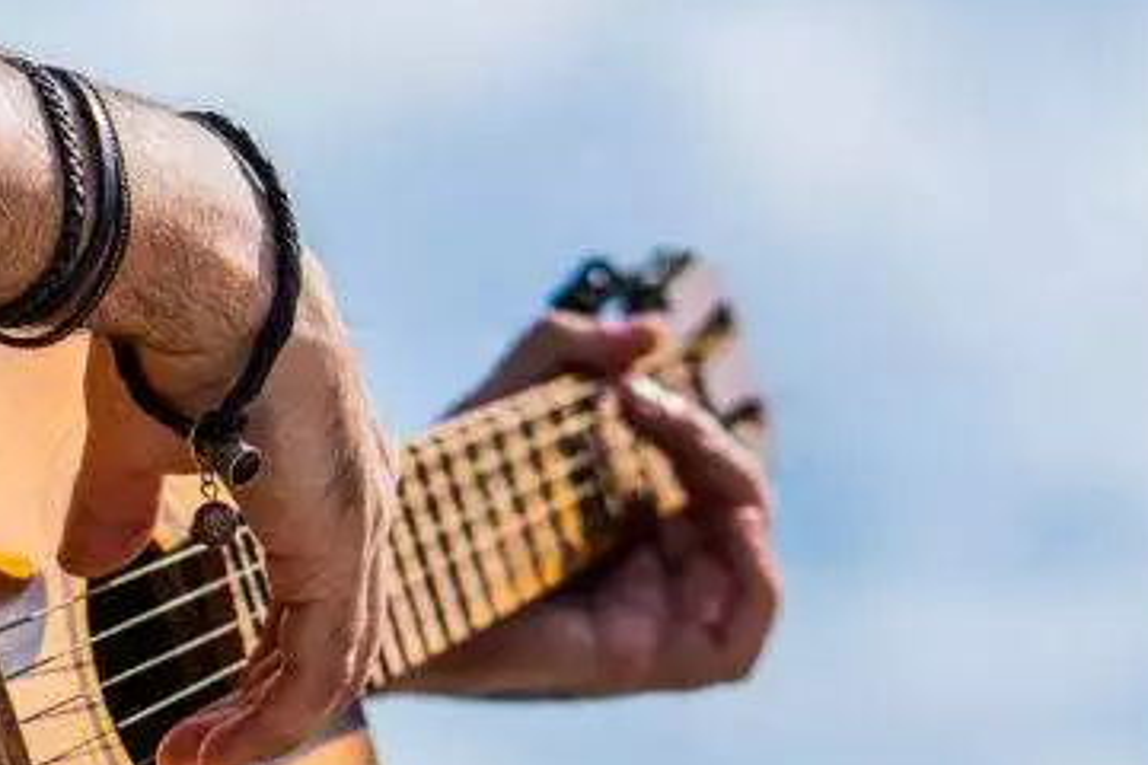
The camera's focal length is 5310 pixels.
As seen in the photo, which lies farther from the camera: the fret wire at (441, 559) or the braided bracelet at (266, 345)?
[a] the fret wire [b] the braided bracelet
[a]
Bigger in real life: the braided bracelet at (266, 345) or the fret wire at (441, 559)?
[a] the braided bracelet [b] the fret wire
[a]
